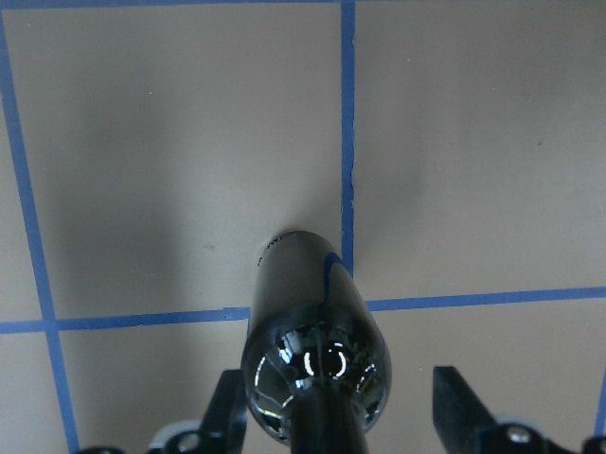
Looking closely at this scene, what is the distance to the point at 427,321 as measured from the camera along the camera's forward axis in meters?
0.373

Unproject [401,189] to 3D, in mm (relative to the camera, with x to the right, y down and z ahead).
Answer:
(72, -27, 343)

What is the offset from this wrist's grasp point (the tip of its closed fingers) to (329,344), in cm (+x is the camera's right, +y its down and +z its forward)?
(-0.2, -0.7, 3.2)

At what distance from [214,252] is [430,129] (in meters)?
0.192

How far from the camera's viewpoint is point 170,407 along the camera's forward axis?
0.375 metres

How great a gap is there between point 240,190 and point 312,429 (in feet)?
0.683

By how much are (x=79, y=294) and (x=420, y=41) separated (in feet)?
1.063

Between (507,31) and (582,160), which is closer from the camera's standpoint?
(507,31)

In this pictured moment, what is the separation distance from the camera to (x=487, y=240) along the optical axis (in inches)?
14.14

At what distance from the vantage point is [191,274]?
0.347 metres

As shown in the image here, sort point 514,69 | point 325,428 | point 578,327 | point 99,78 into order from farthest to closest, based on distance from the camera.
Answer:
point 578,327
point 514,69
point 99,78
point 325,428

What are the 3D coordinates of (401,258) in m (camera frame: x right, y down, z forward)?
(0.076, 0.028, 0.358)

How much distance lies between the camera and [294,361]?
0.623 feet

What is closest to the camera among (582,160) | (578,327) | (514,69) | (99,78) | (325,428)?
(325,428)

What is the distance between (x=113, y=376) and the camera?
0.364 m

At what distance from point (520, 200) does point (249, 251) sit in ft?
0.726

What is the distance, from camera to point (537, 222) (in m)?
0.359

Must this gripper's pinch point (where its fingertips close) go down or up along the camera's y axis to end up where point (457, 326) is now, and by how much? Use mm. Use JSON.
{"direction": "down", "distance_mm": 28}

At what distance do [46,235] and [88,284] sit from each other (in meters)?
0.048

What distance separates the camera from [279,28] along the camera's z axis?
12.12 inches

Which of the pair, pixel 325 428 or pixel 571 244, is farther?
pixel 571 244

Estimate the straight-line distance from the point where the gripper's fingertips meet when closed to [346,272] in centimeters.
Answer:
11.9

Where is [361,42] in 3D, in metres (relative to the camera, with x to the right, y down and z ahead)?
(0.038, -0.131, 0.314)

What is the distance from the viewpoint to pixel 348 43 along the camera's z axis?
314 millimetres

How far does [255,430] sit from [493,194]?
0.287m

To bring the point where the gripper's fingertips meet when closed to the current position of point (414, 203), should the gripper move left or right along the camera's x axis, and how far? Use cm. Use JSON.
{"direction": "right", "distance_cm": 7.3}
